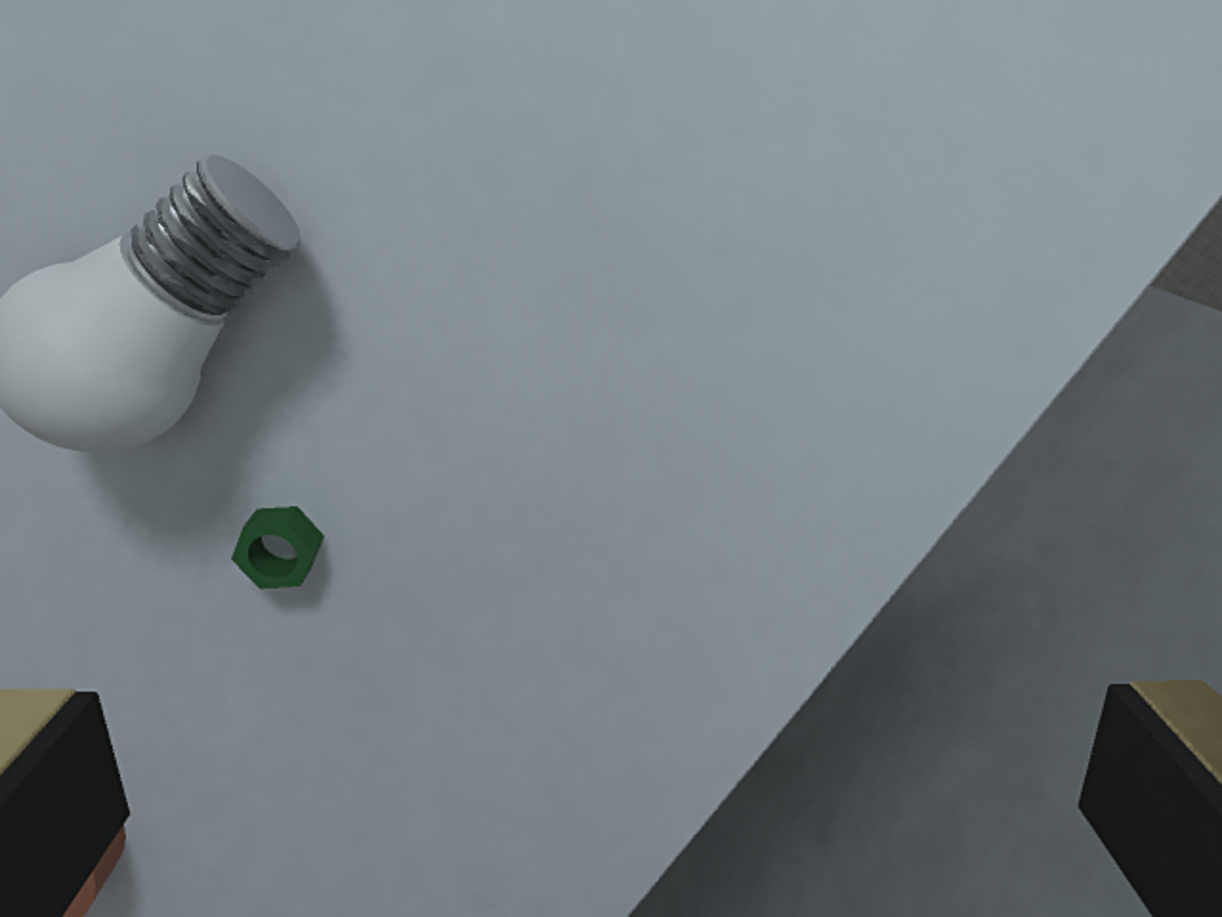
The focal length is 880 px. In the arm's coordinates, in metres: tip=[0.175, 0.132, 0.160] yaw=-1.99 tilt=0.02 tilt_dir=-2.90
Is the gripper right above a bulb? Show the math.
Bulb: at (138, 314)
Spot straight below the gripper: (596, 332)
Gap right in the picture ~ -0.095 m
Gap up in the picture ~ 0.014 m
Picture right, in the arm's axes = (cos(yaw), sin(yaw)) = (cos(-1.99), sin(-1.99)) = (-0.407, -0.913)
Picture up, in the arm's axes = (-sin(yaw), cos(yaw)) = (0.913, -0.407)
Move = gap right * picture right + gap up * picture up = -0.095 * (-0.407, -0.913) + 0.014 * (0.913, -0.407) = (0.051, 0.081) m
Target = tip + move = (0.175, 0.132) + (0.051, 0.081) = (0.226, 0.213) m
Length of the move = sqrt(0.051**2 + 0.081**2) = 0.096 m
Lined up (within 0.02 m)? 0.096 >= 0.02, so no
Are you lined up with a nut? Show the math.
Nut: at (272, 564)
Spot straight below the gripper: (596, 332)
Gap right in the picture ~ -0.090 m
Gap up in the picture ~ -0.064 m
Picture right, in the arm's axes = (cos(yaw), sin(yaw)) = (cos(-1.99), sin(-1.99)) = (-0.407, -0.913)
Picture up, in the arm's axes = (-sin(yaw), cos(yaw)) = (0.913, -0.407)
Move = gap right * picture right + gap up * picture up = -0.090 * (-0.407, -0.913) + (-0.064) * (0.913, -0.407) = (-0.022, 0.108) m
Target = tip + move = (0.175, 0.132) + (-0.022, 0.108) = (0.153, 0.240) m
Length of the move = sqrt((-0.022)**2 + 0.108**2) = 0.110 m
Lined up (within 0.02 m)? 0.110 >= 0.02, so no
